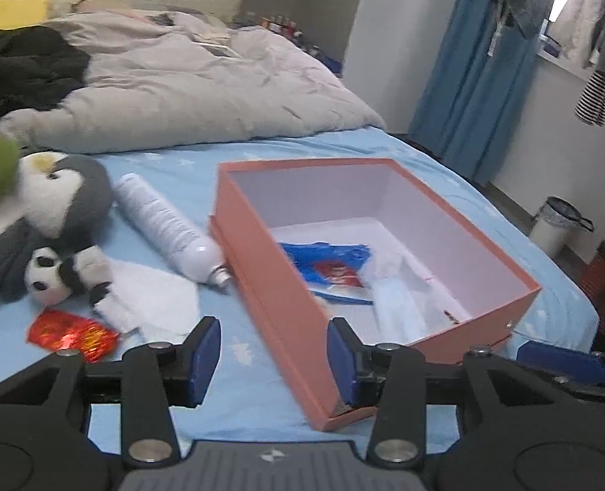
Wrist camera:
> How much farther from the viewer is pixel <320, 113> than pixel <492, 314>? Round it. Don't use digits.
fifty-nine centimetres
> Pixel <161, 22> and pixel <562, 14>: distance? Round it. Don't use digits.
one hundred fifty-six centimetres
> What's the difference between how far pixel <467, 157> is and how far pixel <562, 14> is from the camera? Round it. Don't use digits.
one hundred ten centimetres
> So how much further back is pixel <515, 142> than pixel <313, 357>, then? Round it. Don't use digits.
one hundred eighty-two centimetres
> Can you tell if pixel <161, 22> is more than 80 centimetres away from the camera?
yes
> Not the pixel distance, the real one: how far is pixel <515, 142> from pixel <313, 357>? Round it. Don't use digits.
two hundred thirty-two centimetres
